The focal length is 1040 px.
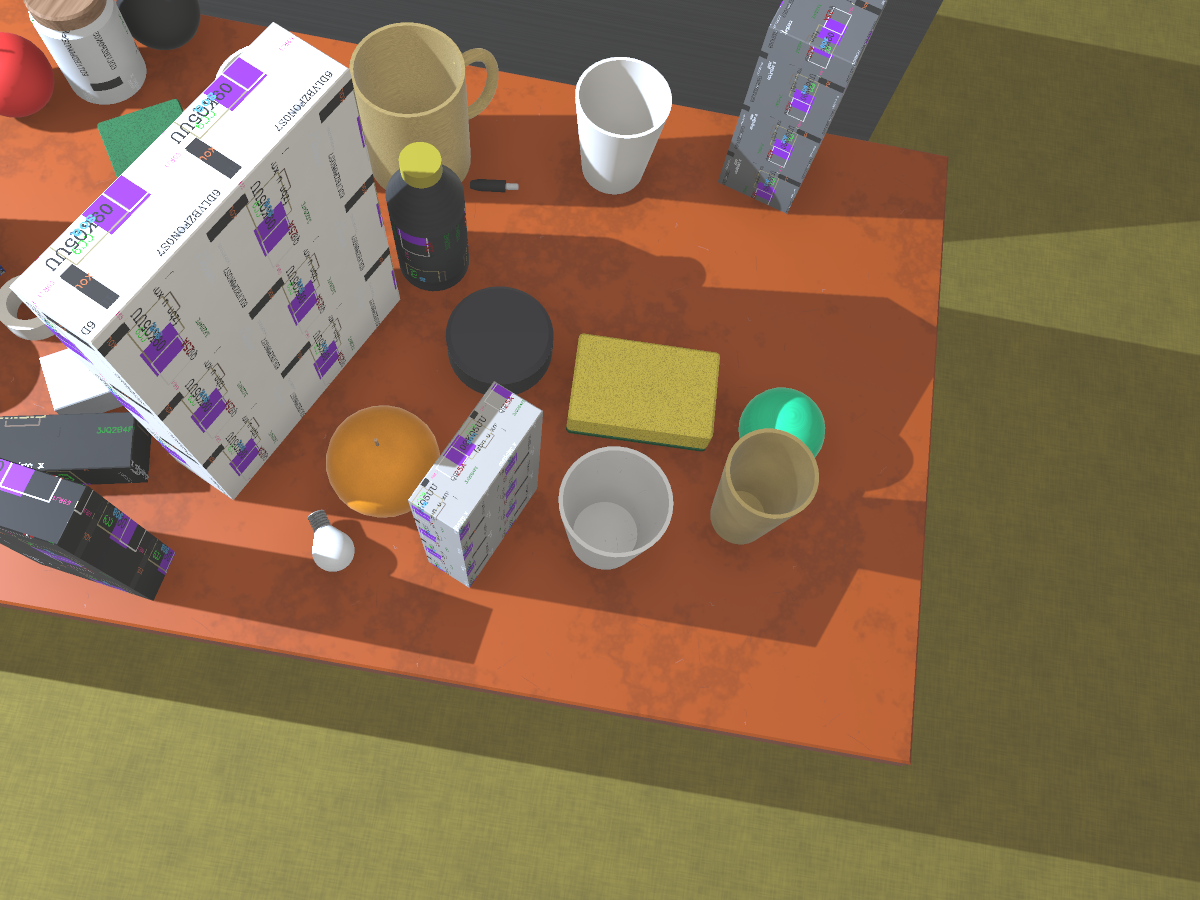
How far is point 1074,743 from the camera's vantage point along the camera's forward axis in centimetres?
140.0

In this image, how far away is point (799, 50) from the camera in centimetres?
74.6

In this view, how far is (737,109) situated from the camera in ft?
4.343

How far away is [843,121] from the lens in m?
1.312

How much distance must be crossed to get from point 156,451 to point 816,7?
593 mm

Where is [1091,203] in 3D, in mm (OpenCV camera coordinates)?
(793, -398, 1684)

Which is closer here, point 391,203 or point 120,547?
point 120,547

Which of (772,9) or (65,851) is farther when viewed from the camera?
(65,851)

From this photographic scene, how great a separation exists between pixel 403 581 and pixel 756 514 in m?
0.272

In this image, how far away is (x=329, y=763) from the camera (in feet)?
4.320

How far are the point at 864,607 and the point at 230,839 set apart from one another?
0.883 metres

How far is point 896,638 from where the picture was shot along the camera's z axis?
803 millimetres

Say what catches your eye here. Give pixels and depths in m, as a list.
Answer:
- cup (614,506): 0.815 m
- can (499,339): 0.820 m

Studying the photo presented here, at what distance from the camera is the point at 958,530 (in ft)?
4.871

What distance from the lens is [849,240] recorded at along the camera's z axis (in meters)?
0.915

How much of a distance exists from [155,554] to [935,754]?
1044mm

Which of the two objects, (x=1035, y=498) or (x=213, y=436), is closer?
(x=213, y=436)

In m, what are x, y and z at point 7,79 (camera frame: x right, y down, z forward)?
(-0.476, -0.298, 0.839)
